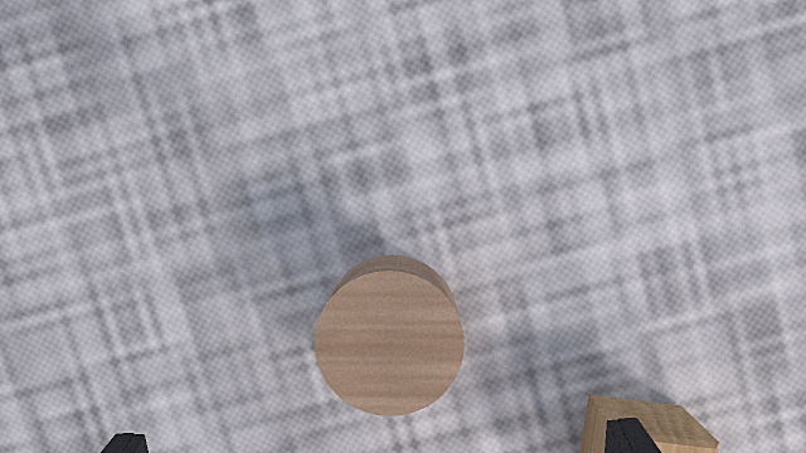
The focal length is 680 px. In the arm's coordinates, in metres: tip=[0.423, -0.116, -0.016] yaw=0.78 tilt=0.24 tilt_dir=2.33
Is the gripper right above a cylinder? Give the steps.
Cylinder: at (389, 336)
Spot straight below the gripper: (386, 364)
Error right in the image: about 0.002 m
Error up in the image: about 0.008 m
Image right, in the arm's axes = (cos(yaw), sin(yaw)) = (cos(0.78), sin(0.78)) = (0.711, 0.703)
Image up, in the arm's axes = (-sin(yaw), cos(yaw)) = (-0.703, 0.711)
Move = error right * image right + error up * image up = 0.002 * (0.711, 0.703) + 0.008 * (-0.703, 0.711) = (-0.004, 0.007) m
New position = tip + move = (0.423, -0.116) + (-0.004, 0.007) = (0.419, -0.109) m
Length of the move = sqrt((-0.004)^2 + 0.007^2) = 0.008 m
Lined up (within 0.02 m)? 0.008 < 0.02, so yes
